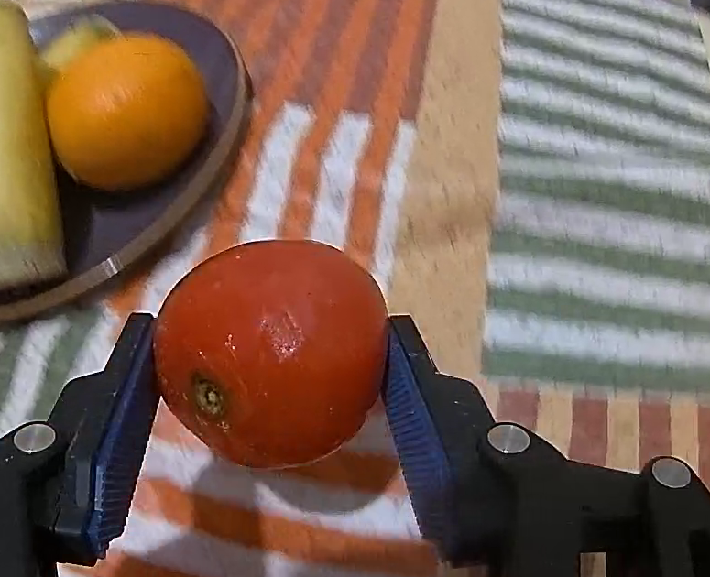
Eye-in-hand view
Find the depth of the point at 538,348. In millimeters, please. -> about 179 mm
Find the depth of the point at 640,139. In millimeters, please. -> about 226 mm
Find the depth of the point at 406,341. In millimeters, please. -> about 112 mm
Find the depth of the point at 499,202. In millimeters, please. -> about 201 mm
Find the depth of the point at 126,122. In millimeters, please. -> about 177 mm
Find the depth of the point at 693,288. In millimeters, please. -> about 192 mm
